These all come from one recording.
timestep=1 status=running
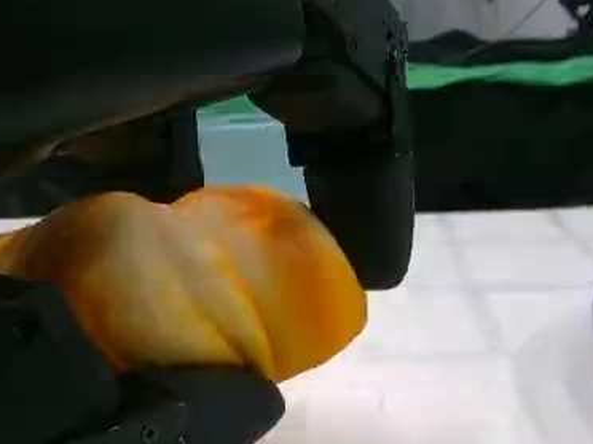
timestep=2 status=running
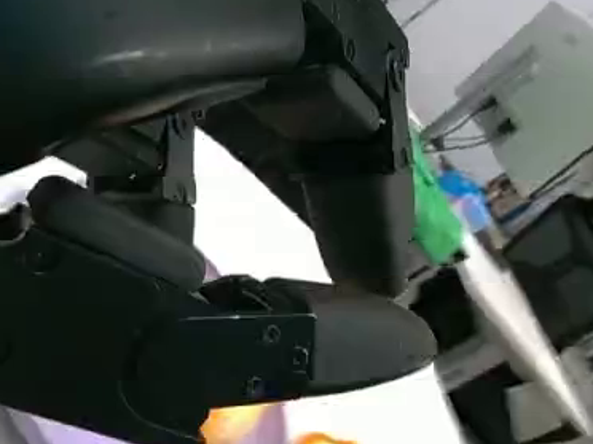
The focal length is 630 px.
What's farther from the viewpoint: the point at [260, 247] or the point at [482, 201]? point at [482, 201]
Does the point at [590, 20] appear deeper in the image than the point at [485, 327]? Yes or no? yes
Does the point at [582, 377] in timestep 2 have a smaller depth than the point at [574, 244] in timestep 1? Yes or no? no
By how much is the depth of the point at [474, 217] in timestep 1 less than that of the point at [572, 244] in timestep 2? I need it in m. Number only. 1.526
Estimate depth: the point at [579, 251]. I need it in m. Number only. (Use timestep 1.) 0.419
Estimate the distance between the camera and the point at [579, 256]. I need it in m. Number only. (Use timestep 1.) 0.408
